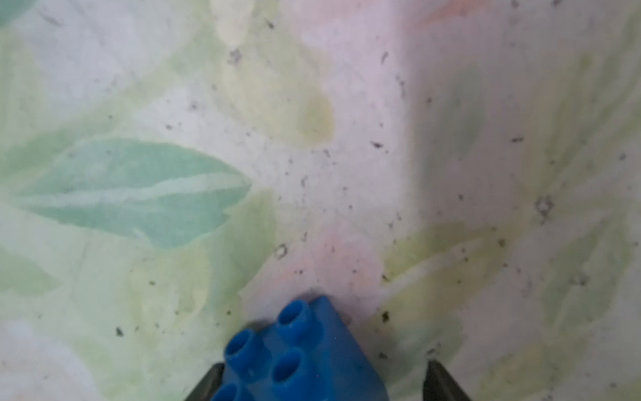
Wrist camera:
**Give the 3D distance separating the surface at (78, 75) and the blue lego brick @ (303, 395).**
The estimated distance from the blue lego brick @ (303, 395) to the surface at (78, 75) is 0.08 meters.

**distance camera the blue lego brick @ (303, 395)**
The blue lego brick @ (303, 395) has a depth from the camera of 0.06 meters.

**Quick one: depth of the surface at (260, 290)?**
The distance between the lens and the surface at (260, 290) is 0.09 meters.

**How far from the camera would you say the surface at (18, 131) is?**
In this image, the depth of the surface at (18, 131) is roughly 0.08 meters.

**Which is nearer in depth, the surface at (558, 302) or the surface at (78, 75)?**
Of the surface at (558, 302) and the surface at (78, 75), the lower depth value goes to the surface at (78, 75).

